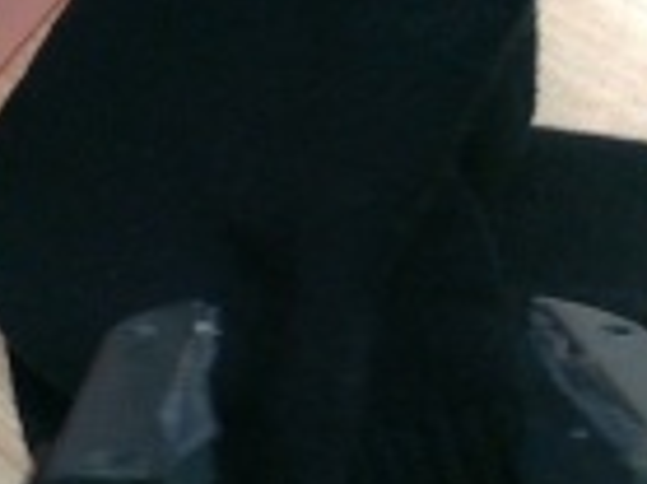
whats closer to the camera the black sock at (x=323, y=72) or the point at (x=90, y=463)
The point at (x=90, y=463).
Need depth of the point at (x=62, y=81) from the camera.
6.4 inches.
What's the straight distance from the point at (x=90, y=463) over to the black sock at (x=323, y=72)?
3.8 inches.
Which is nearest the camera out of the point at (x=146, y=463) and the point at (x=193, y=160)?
The point at (x=146, y=463).
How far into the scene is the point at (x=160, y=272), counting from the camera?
6.1 inches.
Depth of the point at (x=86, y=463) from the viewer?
2.9 inches.
